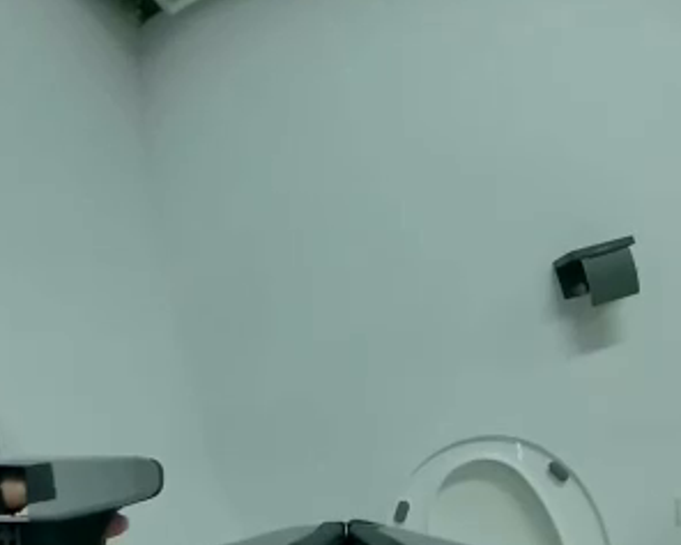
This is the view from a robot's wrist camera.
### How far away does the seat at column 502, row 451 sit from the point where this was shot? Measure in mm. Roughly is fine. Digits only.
481

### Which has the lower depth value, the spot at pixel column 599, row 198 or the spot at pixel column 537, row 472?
spot at pixel column 537, row 472

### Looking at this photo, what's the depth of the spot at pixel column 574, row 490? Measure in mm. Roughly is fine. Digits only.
415

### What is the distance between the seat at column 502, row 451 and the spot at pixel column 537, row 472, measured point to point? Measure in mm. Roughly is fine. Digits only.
68

